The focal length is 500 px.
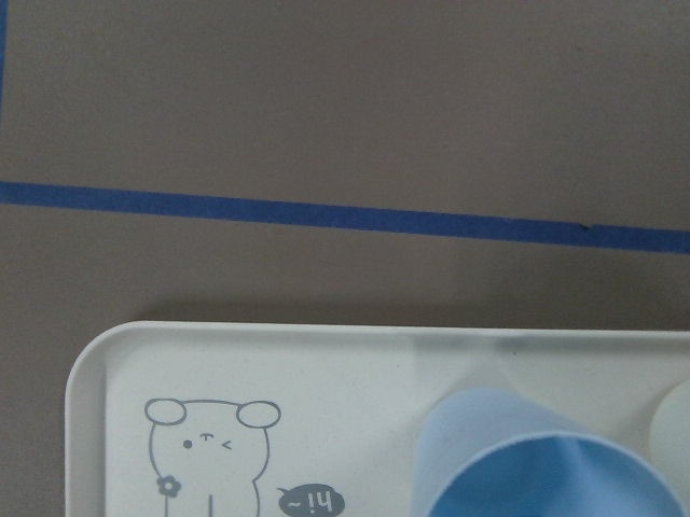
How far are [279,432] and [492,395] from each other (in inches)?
3.62

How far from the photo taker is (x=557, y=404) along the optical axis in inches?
8.30

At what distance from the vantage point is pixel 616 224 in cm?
21.2

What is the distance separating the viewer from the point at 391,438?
0.214 metres

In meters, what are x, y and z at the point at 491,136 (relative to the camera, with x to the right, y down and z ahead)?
(0.062, -0.054, 0.214)

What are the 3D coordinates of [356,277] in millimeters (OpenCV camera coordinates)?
(5, 7, 217)

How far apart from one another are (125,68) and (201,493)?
190mm

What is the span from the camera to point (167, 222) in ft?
0.726

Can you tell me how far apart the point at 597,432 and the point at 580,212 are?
93 mm

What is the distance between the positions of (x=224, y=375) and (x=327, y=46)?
14.9 cm

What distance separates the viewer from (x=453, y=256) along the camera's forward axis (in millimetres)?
216

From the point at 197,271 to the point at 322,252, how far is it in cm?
5.6

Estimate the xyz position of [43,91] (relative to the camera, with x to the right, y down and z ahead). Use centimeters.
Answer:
(-13.5, -7.6, 22.3)

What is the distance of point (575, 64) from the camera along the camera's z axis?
21.2 cm

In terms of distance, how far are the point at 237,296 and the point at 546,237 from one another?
135 mm

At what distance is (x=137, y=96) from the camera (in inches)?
8.70

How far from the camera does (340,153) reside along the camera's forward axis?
217 millimetres

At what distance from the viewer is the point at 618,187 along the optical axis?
21.2 cm
